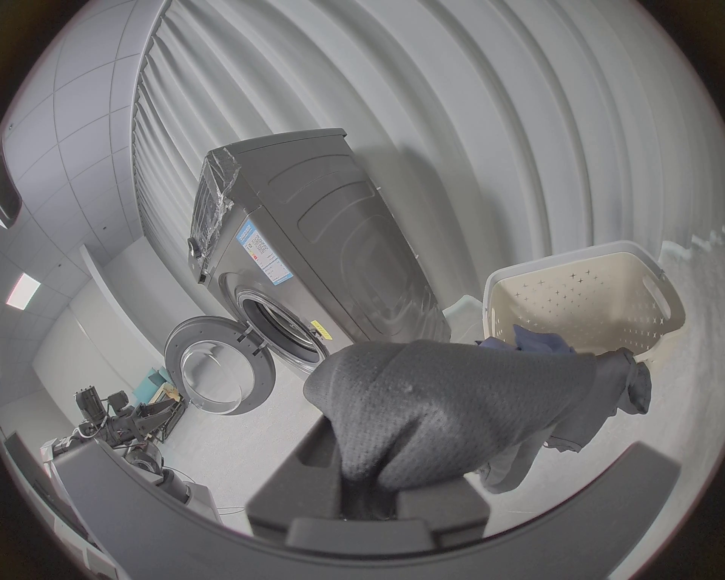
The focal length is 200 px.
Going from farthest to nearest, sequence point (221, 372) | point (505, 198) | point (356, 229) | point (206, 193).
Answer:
point (221, 372) > point (505, 198) > point (356, 229) > point (206, 193)

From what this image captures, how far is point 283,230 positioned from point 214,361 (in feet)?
2.148

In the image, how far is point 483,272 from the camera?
0.682m

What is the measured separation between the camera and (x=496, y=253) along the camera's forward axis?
662mm

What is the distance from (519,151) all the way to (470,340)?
0.667 metres

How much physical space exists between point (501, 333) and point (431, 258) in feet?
1.410

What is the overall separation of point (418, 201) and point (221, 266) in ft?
2.168

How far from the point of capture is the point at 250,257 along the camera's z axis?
31.3cm

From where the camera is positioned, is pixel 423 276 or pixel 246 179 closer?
pixel 246 179

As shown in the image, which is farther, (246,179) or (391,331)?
(391,331)

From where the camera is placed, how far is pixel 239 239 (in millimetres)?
293

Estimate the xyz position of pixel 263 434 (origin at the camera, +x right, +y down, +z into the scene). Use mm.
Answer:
(-553, 806, 861)

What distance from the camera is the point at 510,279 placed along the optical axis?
386mm

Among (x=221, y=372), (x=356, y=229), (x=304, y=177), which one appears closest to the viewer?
(x=304, y=177)

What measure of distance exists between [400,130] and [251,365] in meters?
0.973

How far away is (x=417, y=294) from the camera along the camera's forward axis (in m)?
0.576

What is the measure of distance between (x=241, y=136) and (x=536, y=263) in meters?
1.193

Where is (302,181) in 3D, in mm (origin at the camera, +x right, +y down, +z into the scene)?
(-113, -201, 329)

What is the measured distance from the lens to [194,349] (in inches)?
22.19

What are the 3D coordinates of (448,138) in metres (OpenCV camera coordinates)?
(0.269, -0.475, 0.495)

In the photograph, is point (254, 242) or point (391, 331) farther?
point (391, 331)

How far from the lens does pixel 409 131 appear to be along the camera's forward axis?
1.610ft

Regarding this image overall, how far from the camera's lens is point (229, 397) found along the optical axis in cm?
65.5
